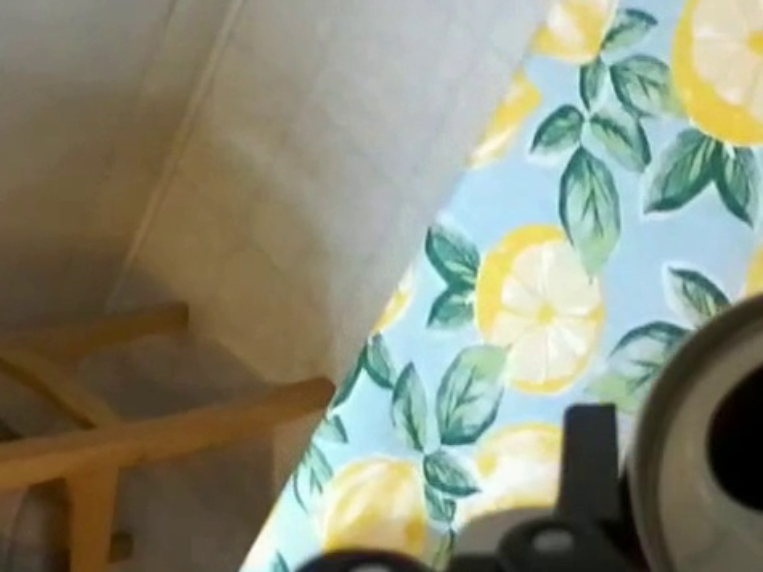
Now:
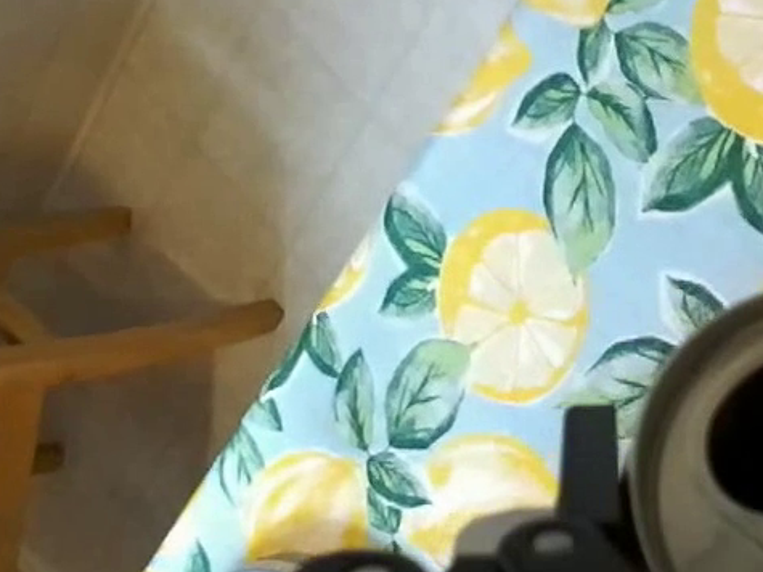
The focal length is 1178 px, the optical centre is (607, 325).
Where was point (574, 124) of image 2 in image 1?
[580, 146]
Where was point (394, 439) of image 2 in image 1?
[445, 438]
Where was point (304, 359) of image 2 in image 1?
[363, 376]
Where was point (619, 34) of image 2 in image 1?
[612, 67]
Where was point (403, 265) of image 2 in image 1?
[444, 284]
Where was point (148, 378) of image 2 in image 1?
[211, 461]
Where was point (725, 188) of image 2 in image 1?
[710, 186]
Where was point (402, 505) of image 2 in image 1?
[455, 495]
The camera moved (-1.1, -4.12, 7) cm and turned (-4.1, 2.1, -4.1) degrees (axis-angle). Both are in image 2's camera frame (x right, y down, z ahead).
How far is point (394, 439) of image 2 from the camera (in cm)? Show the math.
In image 1: (445, 438)
Lens distortion: small
Corrected for the turn = (445, 438) rotated by (4.1, -2.1, 4.1) degrees = (397, 340)
Parallax in y = 340 - 439 = -99 px
Pixels from centre = 340 - 325 = 15 px
Depth = (focal length × move down - pixels from centre × move ahead) / parallax = (1178 × (-4.12) - 15 × 7) / (-99) = (-4853.36 - 105) / (-99) = -4958.36 / (-99) = 50.1 cm
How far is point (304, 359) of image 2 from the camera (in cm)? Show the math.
In image 1: (363, 376)
Lens distortion: small
Corrected for the turn = (363, 376) rotated by (4.1, -2.1, 4.1) degrees = (318, 273)
Parallax in y = 273 - 359 = -86 px
Pixels from centre = 273 - 325 = -52 px
Depth = (focal length × move down - pixels from centre × move ahead) / parallax = (1178 × (-4.12) - (-52) × 7) / (-86) = (-4853.36 - (-364)) / (-86) = -4489.36 / (-86) = 52.2 cm
